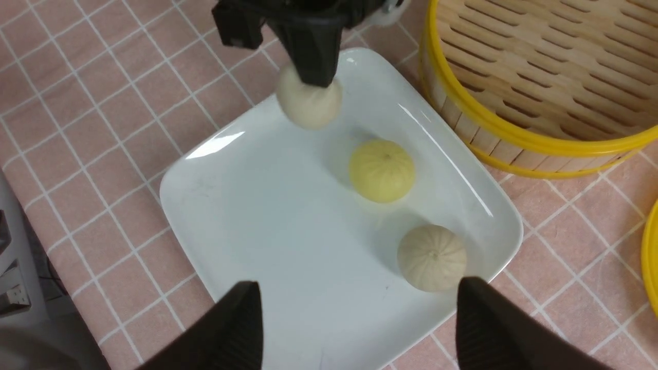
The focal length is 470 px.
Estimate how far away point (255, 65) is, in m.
0.465
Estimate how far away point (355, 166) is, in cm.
39.5
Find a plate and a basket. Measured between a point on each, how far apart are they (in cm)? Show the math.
Plate: at (275, 225), depth ≈ 41.1 cm
Basket: at (540, 66), depth ≈ 41.2 cm
Gap in the image plane ≈ 27.2 cm
Depth gap = 41.2 - 41.1 = 0.1 cm
Straight-line distance = sqrt(gap in the image plane^2 + depth gap^2) = sqrt(27.2^2 + 0.1^2) = 27.2 cm
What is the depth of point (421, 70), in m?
0.430
